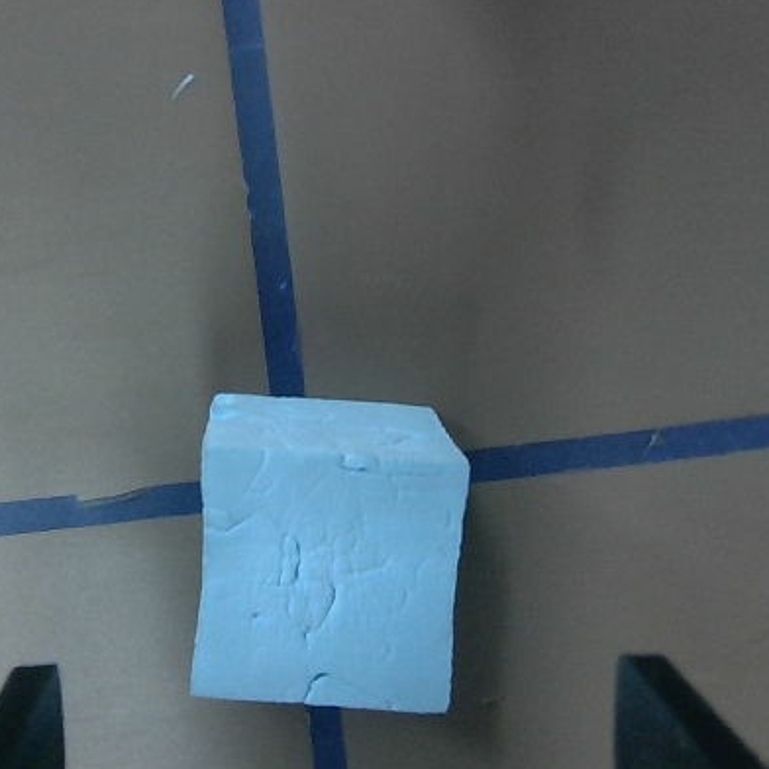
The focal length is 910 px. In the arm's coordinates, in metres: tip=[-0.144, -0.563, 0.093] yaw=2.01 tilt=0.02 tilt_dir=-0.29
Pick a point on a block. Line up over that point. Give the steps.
Block: at (332, 497)
Going straight down, the gripper lands at: (322, 591)
Offset right in the picture ≈ 0.003 m
Offset up in the picture ≈ 0.021 m
Picture right, in the arm's axes = (cos(yaw), sin(yaw)) = (cos(2.01), sin(2.01)) = (-0.425, 0.905)
Picture up, in the arm's axes = (-sin(yaw), cos(yaw)) = (-0.905, -0.425)
Move = offset right × picture right + offset up × picture up = 0.003 × (-0.425, 0.905) + 0.021 × (-0.905, -0.425) = (-0.020, -0.006) m
Target = tip + move = (-0.144, -0.563) + (-0.020, -0.006) = (-0.164, -0.569) m
Length of the move = √((-0.020)² + (-0.006)²) = 0.021 m
Lined up to begin with (within 0.02 m)? 0.021 ≥ 0.02, so no
